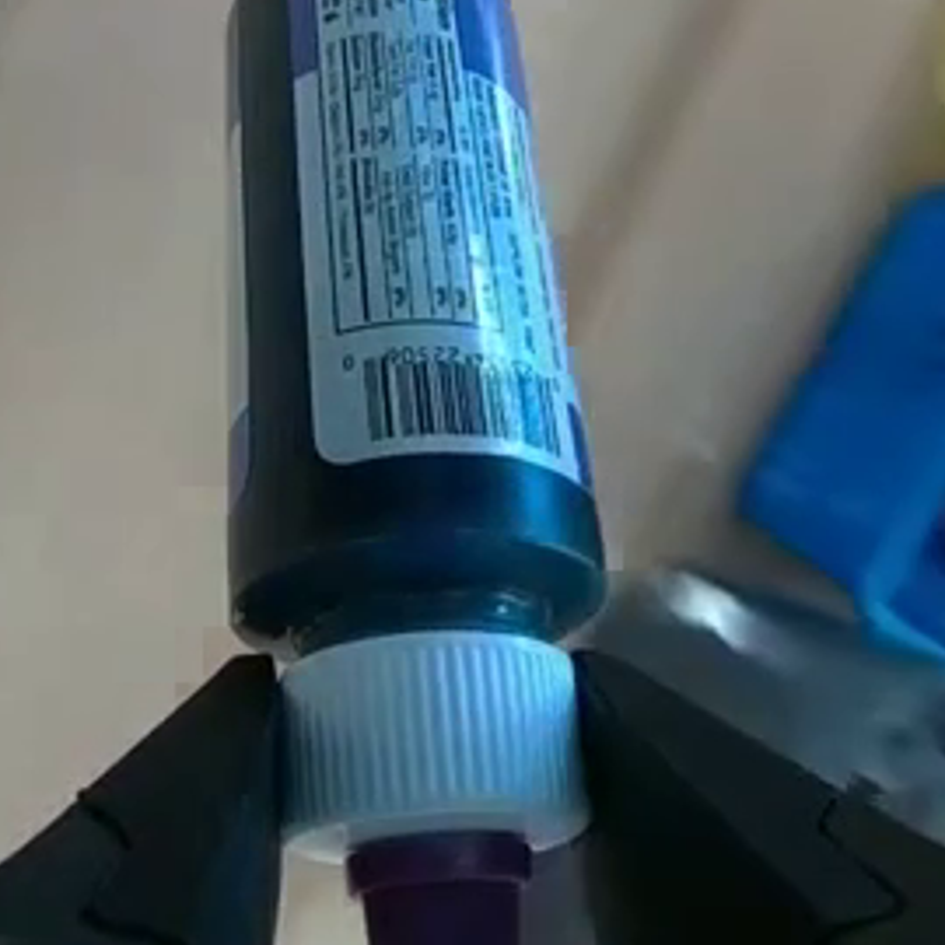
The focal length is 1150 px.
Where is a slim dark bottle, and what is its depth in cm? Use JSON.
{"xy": [397, 288], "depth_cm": 10.1}
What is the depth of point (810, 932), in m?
0.061
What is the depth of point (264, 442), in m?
0.101
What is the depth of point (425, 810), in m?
0.087
